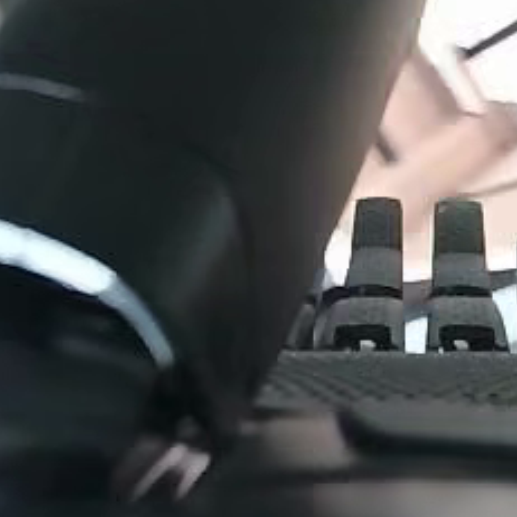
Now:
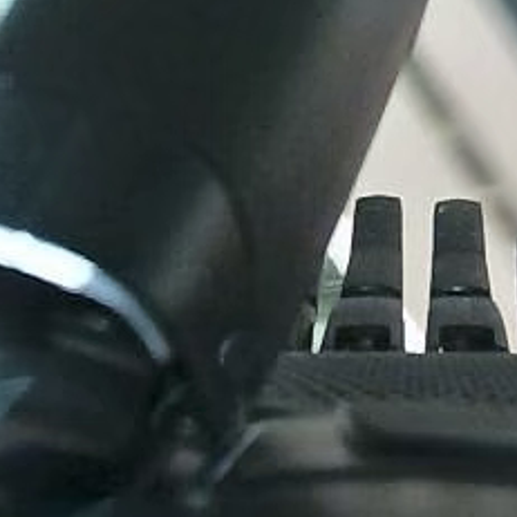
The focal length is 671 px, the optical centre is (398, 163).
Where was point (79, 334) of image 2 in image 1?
on the gripper
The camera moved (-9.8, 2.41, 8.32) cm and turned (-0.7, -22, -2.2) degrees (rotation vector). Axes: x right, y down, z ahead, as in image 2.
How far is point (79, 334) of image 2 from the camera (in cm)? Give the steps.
In image 1: it moves with the camera, so can't triangulate
Depth by eye ≈ 5.5 cm
